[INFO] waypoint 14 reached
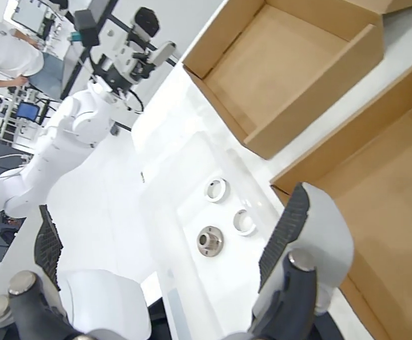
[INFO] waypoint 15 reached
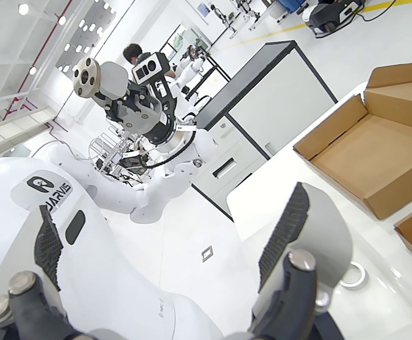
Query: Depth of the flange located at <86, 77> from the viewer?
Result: About 346 millimetres
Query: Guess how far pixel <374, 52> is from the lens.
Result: About 2331 millimetres
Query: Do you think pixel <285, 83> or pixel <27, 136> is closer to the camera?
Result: Pixel <285, 83>
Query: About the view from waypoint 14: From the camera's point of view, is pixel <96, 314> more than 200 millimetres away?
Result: Yes
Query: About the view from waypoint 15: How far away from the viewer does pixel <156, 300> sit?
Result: About 424 millimetres
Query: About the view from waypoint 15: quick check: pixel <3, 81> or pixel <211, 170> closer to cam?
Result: Pixel <211, 170>
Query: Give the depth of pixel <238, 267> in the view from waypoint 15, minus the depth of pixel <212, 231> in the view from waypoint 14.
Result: 1220 millimetres
